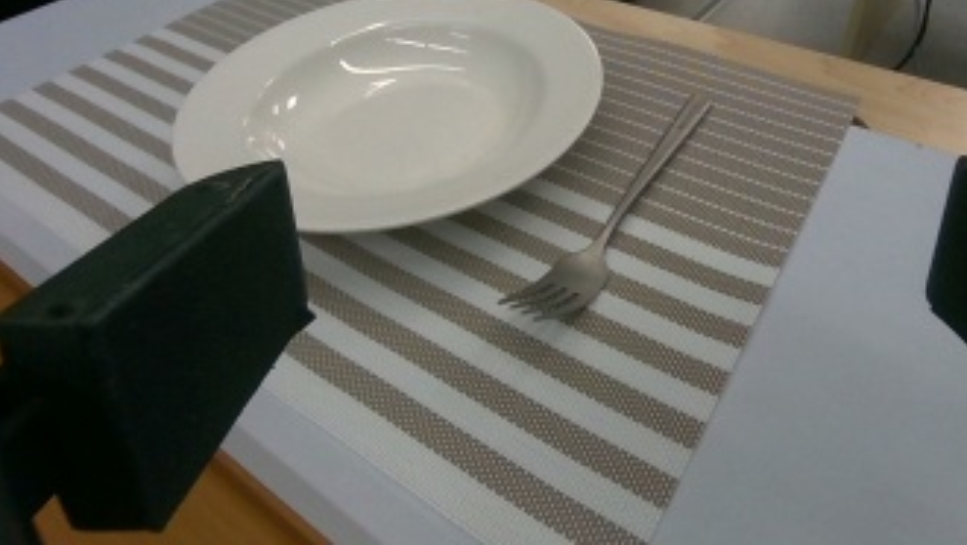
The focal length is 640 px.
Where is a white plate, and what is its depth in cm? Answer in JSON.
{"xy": [385, 101], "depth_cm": 36.5}
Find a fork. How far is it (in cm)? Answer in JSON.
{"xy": [610, 227], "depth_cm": 28.8}
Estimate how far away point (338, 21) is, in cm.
38.3
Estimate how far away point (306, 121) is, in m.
0.349
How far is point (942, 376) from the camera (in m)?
0.231
